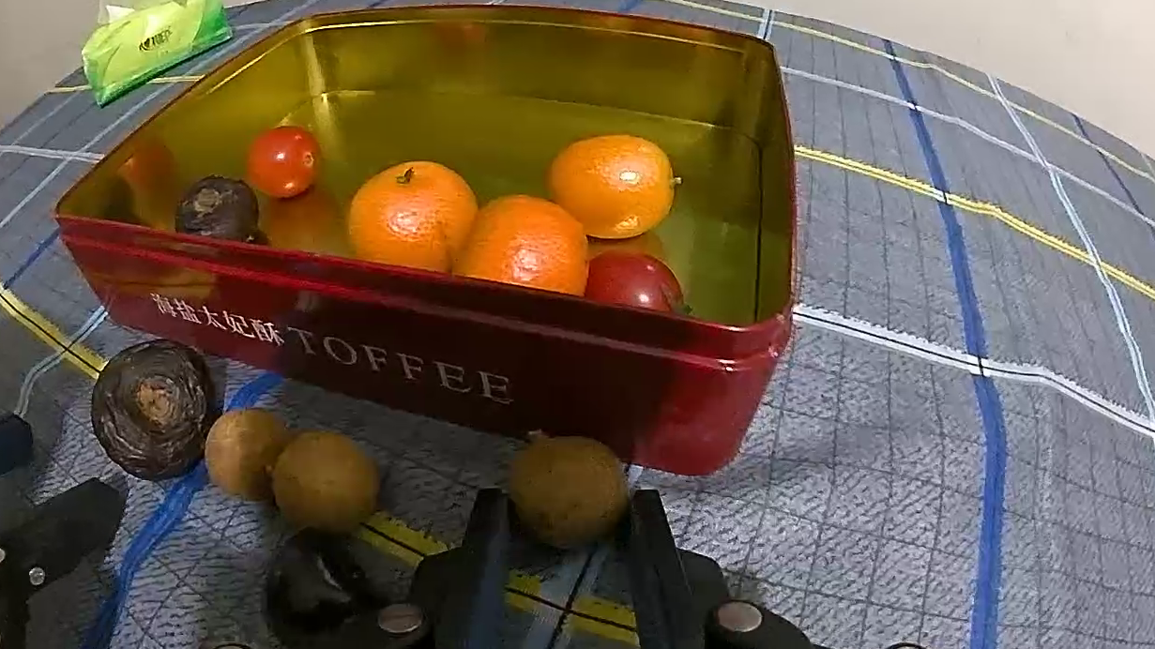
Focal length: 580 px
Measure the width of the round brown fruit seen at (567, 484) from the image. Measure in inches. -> 0.9 in
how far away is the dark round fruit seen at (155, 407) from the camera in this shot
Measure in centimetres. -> 12.2 cm
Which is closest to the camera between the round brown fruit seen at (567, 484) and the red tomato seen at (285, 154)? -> the round brown fruit
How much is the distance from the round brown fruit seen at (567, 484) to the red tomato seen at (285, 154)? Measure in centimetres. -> 17.2 cm
